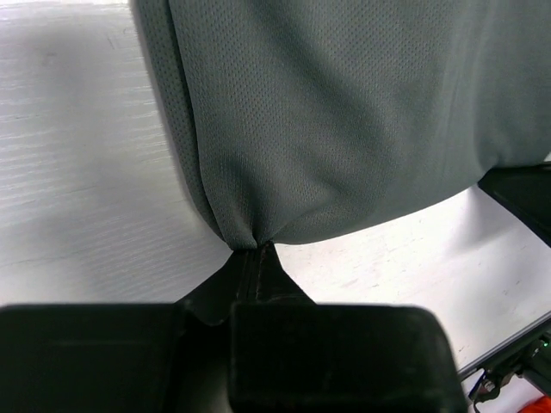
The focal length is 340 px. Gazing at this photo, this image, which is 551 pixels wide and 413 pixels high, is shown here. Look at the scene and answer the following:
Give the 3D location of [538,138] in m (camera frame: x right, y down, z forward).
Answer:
(0.165, -0.043, 0.205)

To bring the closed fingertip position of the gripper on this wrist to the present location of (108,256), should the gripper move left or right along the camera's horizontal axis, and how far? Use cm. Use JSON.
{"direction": "left", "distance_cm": 5.3}

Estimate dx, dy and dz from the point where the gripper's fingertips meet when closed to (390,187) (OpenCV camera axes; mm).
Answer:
(64, -28, 13)

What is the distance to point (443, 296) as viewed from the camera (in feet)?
0.869

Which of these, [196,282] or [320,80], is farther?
[196,282]

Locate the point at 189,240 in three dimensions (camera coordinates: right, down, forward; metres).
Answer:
(-0.032, 0.012, 0.136)

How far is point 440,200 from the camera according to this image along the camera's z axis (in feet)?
0.646

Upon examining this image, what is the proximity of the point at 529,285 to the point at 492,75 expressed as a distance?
11.00 inches

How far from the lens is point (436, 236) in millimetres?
221

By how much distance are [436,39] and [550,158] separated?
15.5 cm

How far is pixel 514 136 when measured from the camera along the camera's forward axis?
0.194 metres

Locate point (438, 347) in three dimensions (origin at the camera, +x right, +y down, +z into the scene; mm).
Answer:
(16, 13, 32)

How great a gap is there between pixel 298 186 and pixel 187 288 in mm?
65

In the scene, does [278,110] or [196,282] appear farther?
[196,282]

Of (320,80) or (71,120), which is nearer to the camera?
(71,120)

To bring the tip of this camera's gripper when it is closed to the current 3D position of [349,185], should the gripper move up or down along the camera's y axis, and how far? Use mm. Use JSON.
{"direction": "up", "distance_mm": 28}

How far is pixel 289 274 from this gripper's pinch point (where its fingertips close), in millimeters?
32

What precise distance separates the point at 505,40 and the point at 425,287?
0.162m

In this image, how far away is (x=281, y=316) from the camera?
0.034 m

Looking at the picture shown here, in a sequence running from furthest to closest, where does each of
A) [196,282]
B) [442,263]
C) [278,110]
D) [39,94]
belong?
[442,263]
[196,282]
[278,110]
[39,94]

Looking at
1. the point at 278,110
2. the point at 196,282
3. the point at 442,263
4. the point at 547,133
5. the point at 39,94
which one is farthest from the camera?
the point at 442,263

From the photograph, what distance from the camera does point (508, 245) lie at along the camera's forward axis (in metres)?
0.278

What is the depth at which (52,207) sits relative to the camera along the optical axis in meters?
0.107

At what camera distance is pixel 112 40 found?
0.095m

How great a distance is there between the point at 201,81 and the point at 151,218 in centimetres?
5.2

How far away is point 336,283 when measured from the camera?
0.634 feet

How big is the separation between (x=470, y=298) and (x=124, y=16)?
1.055 ft
